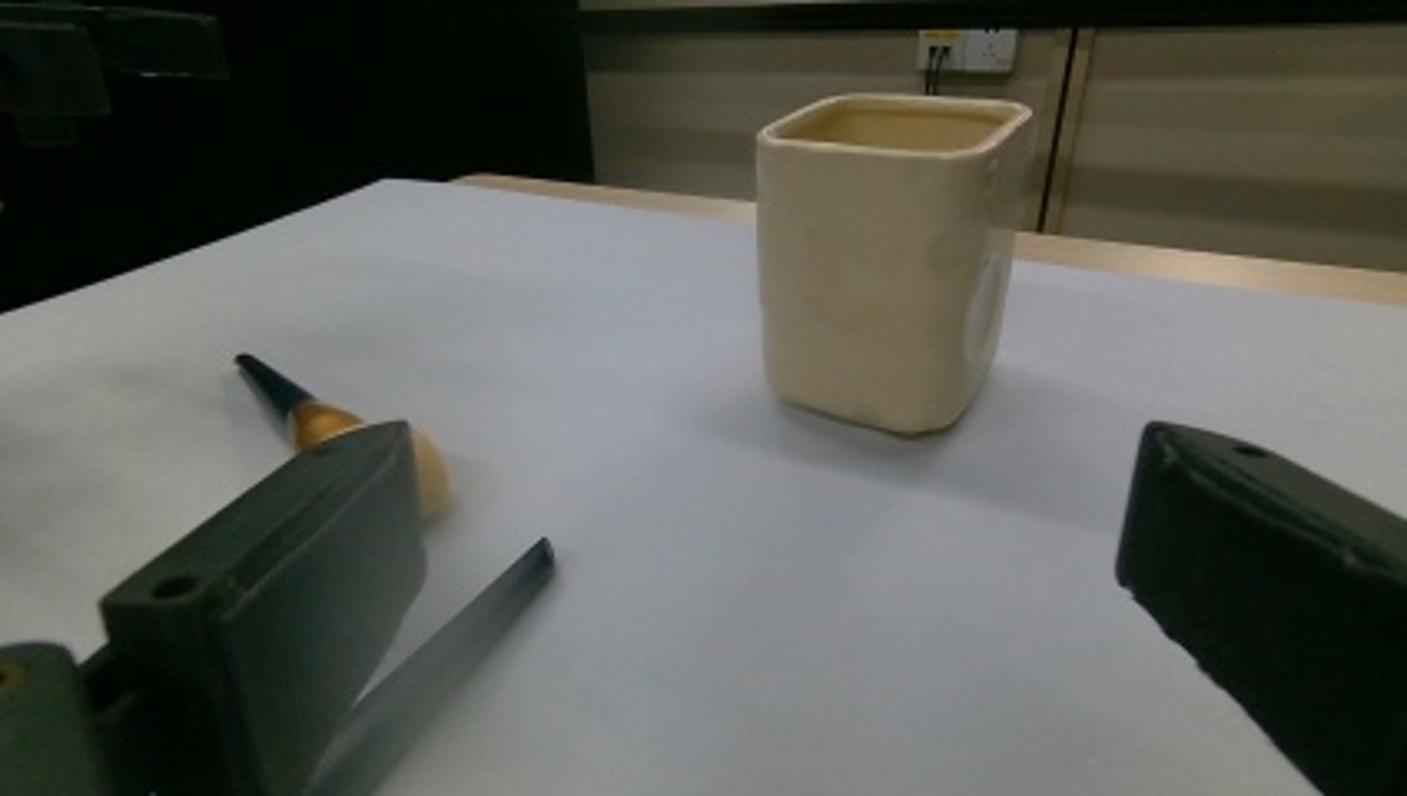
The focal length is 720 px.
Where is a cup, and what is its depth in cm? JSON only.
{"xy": [887, 253], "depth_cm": 23.4}
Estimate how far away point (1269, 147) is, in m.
1.18
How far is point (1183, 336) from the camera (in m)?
0.32
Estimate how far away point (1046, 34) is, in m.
1.25
